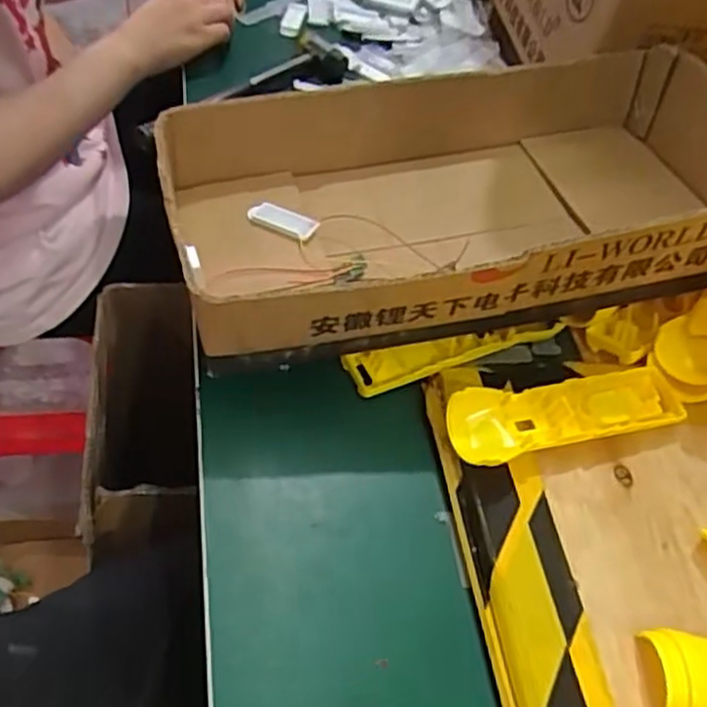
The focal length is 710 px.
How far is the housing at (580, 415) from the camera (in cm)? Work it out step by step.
Edges: (446, 433), (683, 405)
Real span ≈ 15.8 cm
Span in the image = √((683 − 446)² + (433 − 405)²) = 239 px
Distance = focal length × real span / span in the image = 710 × 15.8 / 239 = 46.9 cm
